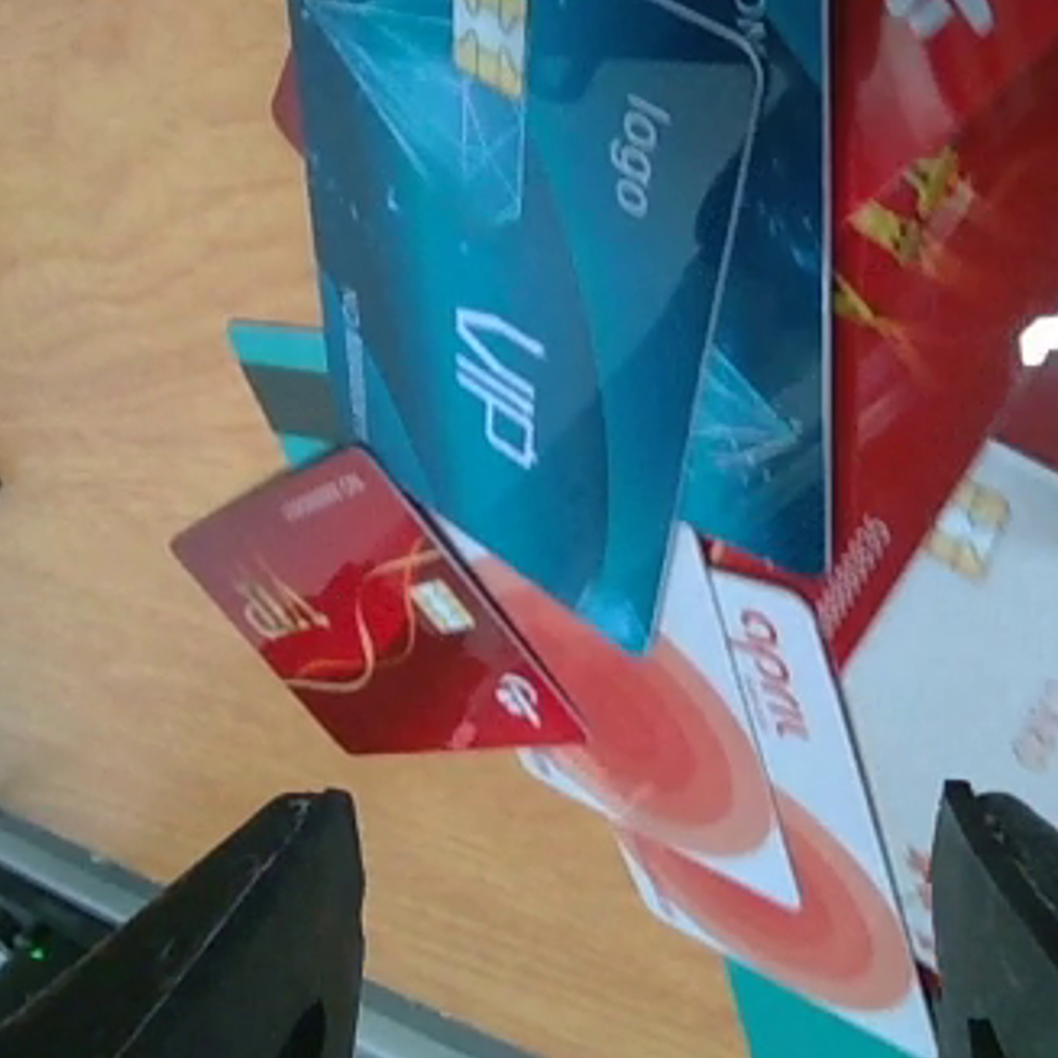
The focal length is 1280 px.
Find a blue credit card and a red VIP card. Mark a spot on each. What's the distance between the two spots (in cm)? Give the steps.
Blue credit card: pixel (529, 124), depth ~ 11.4 cm
Red VIP card: pixel (328, 571), depth ~ 20.0 cm
Offset across the image ~ 6.4 cm
Depth offset = 20.0 - 11.4 = 8.6 cm
Straight-line distance = sqrt(offset across the image**2 + depth offset**2) = sqrt(6.4**2 + 8.6**2) = 10.7 cm
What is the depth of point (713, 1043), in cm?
23.1
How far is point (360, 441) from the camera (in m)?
0.171
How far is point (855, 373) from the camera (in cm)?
11.0
